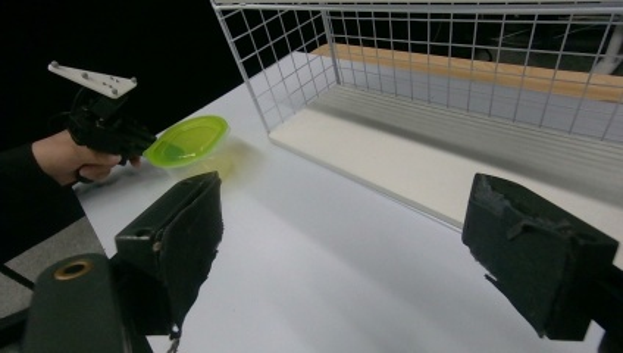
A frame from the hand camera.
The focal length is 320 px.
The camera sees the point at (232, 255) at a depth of 33.0 cm.
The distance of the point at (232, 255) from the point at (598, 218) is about 32.0 cm.
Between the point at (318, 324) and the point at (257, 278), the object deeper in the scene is the point at (257, 278).
